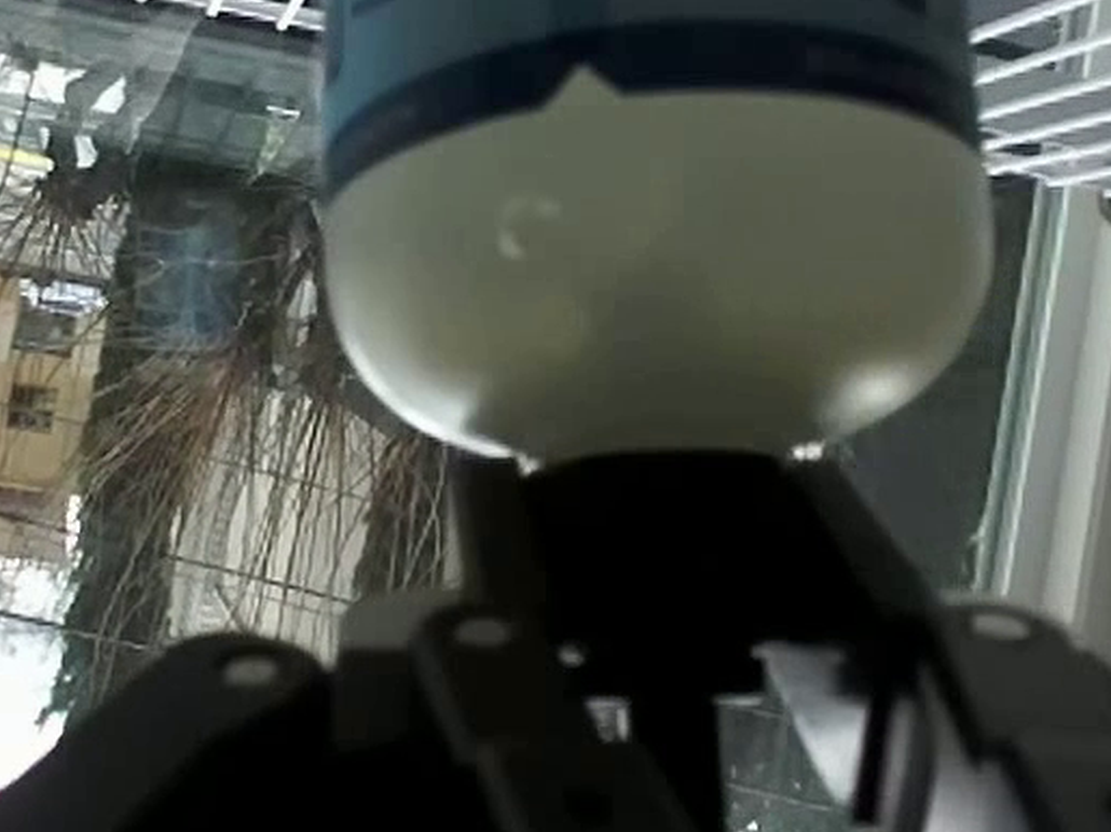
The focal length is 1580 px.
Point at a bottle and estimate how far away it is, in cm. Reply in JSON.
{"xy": [659, 195], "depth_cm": 13.6}
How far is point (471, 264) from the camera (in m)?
0.143
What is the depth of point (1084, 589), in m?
0.628
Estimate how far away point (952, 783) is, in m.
0.114
